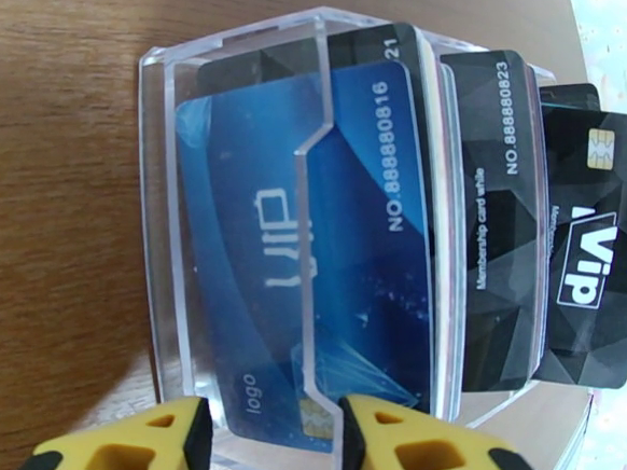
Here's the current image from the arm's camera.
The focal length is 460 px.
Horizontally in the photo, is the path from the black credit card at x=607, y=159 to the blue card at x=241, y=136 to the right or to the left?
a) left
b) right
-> a) left
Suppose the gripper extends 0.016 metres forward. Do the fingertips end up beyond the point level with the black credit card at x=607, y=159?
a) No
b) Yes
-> a) No
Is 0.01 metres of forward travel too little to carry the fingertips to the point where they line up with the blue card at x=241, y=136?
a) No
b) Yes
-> b) Yes
